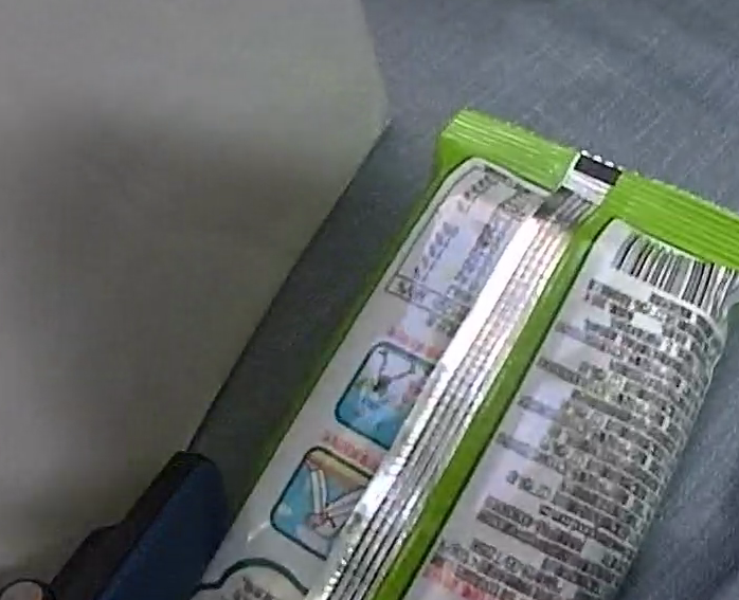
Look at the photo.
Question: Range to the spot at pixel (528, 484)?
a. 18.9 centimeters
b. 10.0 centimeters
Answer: b. 10.0 centimeters

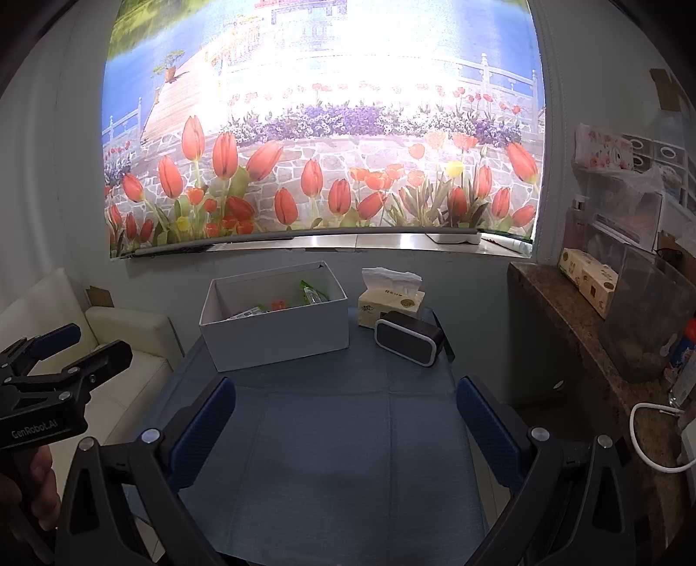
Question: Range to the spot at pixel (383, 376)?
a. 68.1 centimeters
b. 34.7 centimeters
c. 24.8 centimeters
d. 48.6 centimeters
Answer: d. 48.6 centimeters

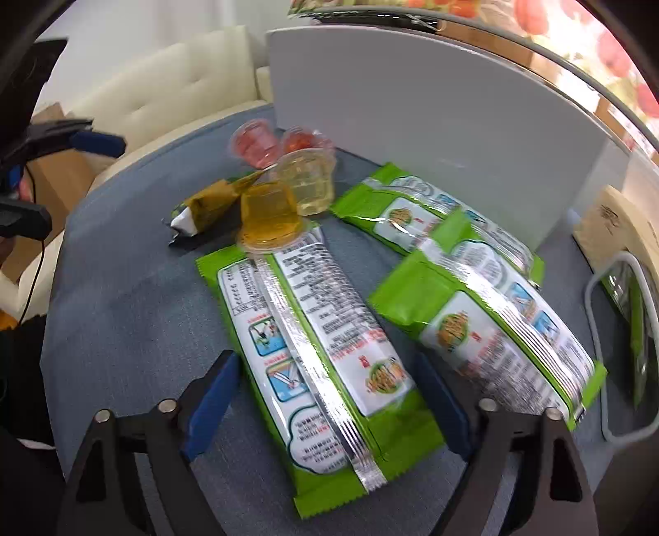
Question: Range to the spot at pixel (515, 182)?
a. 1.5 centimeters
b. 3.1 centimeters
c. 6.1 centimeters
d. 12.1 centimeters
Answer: d. 12.1 centimeters

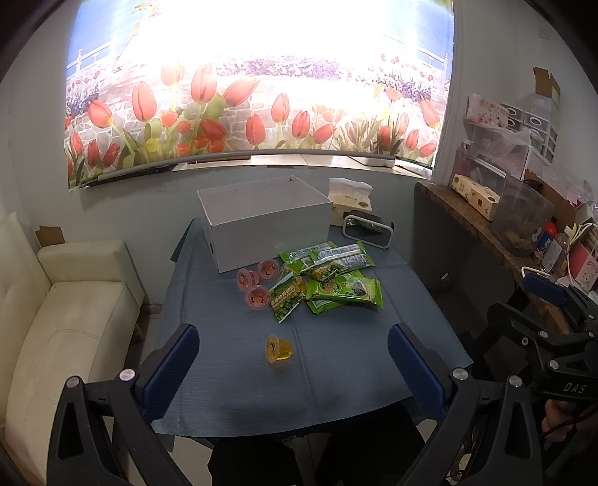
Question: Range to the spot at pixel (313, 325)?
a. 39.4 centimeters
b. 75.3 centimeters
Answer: a. 39.4 centimeters

